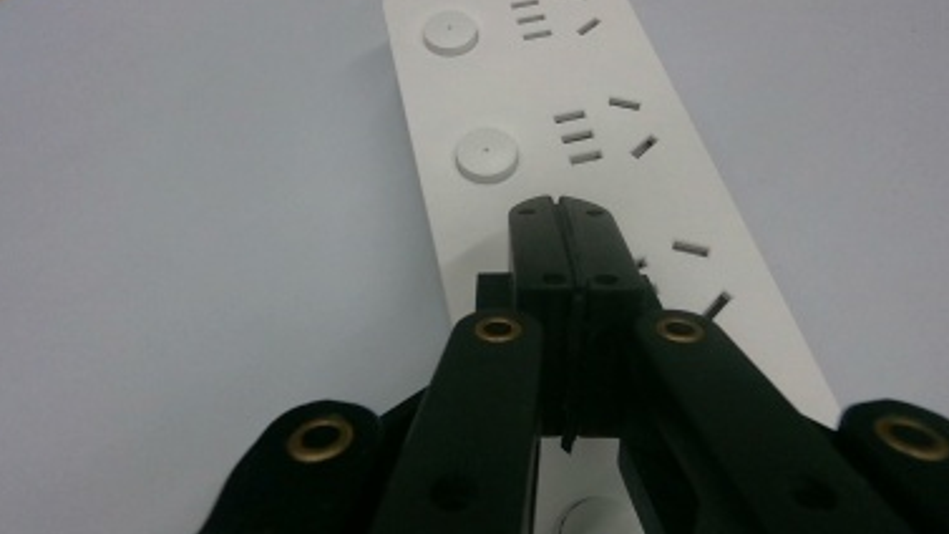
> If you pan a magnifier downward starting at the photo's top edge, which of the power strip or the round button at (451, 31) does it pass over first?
The round button.
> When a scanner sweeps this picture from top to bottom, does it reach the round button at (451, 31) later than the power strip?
No.
